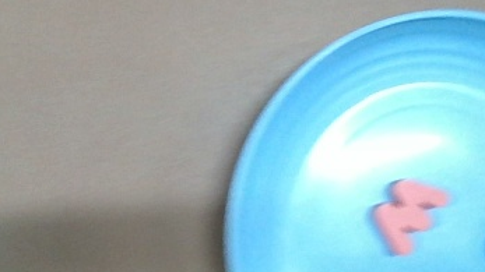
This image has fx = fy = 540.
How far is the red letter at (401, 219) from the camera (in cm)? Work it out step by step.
Actual size ≈ 3.2 cm
Opposite edges: (385, 241), (427, 185)
Size in pixels = √((427 − 385)² + (241 − 185)²) = 70 px
Depth = focal length × actual size ÷ size in pixels = 540 × 3.2 ÷ 70 = 24.7 cm
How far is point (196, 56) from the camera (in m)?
0.26
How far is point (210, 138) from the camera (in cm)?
25.3
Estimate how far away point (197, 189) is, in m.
0.25
